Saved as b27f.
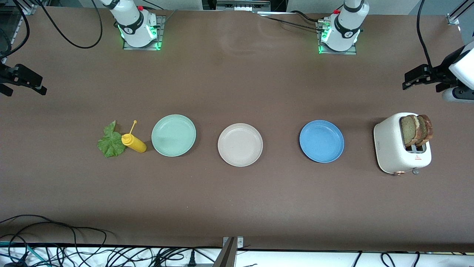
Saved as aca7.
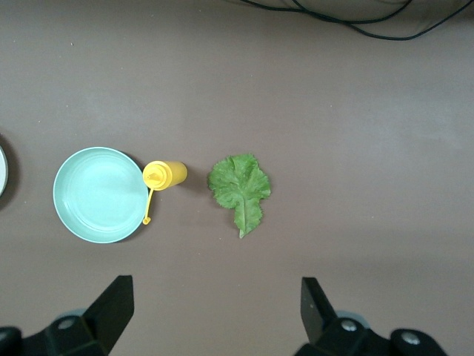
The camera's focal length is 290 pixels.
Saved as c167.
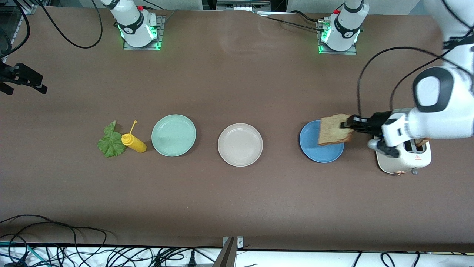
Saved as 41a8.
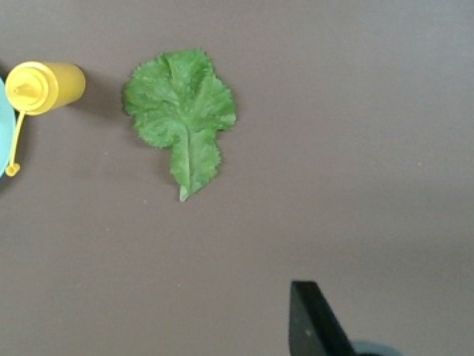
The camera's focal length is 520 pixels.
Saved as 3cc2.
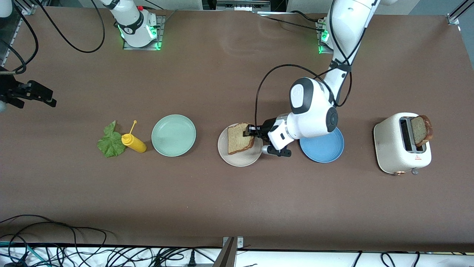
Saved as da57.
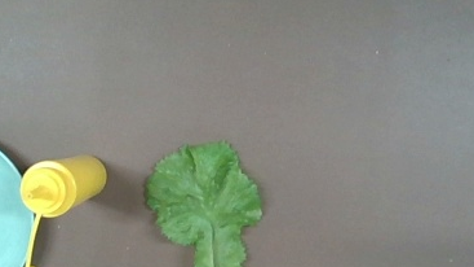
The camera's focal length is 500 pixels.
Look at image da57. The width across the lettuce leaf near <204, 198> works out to 0.11 m.
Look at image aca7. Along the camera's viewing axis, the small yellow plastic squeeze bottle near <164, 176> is 0.45 m out.
